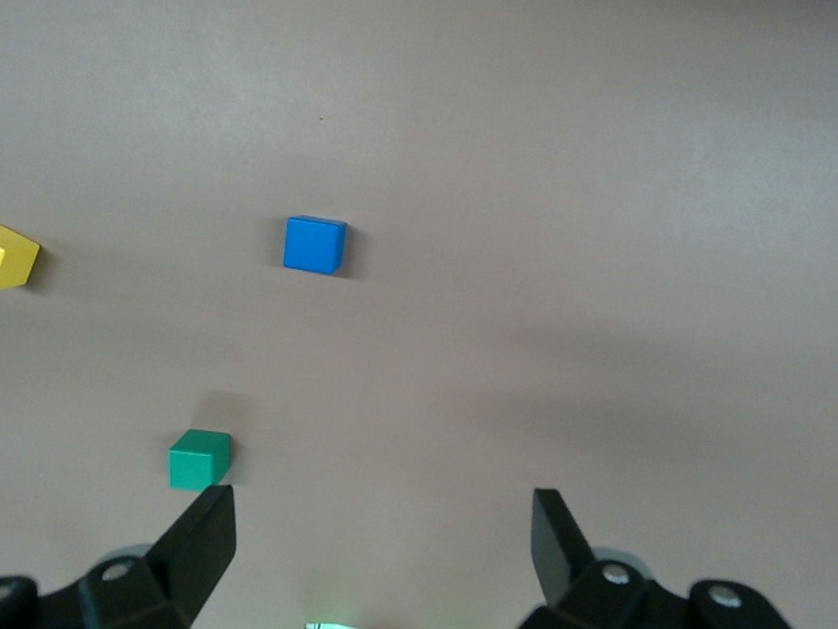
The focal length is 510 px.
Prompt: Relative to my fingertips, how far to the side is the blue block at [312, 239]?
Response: Left: 3.6 in

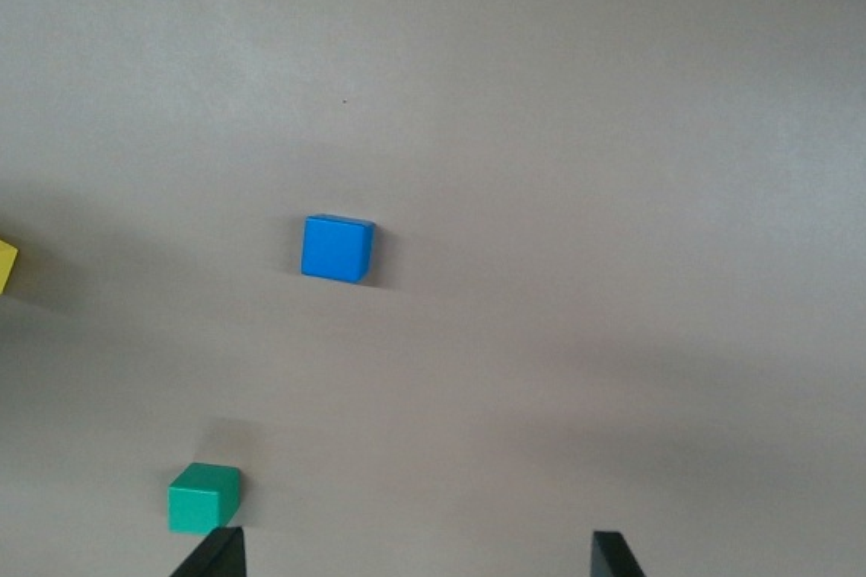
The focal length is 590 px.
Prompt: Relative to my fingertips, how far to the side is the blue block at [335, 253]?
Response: Left: 3.6 in

